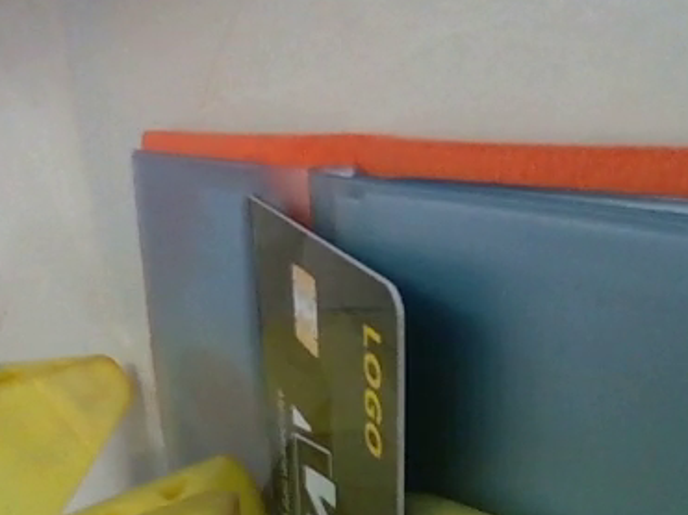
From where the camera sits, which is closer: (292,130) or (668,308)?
(668,308)

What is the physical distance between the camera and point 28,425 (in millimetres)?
184

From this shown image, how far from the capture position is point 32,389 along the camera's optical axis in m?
0.183

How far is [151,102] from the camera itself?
15.9 centimetres

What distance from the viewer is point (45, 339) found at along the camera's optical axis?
281 millimetres

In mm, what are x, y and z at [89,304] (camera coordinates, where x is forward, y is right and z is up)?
(223, -79, -15)

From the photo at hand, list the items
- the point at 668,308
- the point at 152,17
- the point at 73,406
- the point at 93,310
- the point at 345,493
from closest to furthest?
the point at 668,308, the point at 345,493, the point at 152,17, the point at 73,406, the point at 93,310

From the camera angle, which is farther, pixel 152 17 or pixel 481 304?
pixel 152 17

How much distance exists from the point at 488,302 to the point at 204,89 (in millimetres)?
81

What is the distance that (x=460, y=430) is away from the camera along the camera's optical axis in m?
0.085

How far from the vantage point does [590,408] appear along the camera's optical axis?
71 mm

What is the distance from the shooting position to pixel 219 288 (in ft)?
0.429

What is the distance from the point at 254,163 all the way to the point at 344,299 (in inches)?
1.74

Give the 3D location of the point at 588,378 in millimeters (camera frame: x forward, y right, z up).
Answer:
(70, 23, -12)

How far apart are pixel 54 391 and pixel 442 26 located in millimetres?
146

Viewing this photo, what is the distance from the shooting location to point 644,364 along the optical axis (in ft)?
0.214

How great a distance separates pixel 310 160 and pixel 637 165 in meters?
0.053

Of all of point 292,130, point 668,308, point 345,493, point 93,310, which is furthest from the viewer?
point 93,310

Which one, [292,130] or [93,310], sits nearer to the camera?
[292,130]

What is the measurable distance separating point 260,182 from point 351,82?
0.022 m

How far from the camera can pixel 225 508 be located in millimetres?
84

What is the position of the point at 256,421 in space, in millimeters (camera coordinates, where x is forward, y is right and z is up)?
(121, -15, -27)
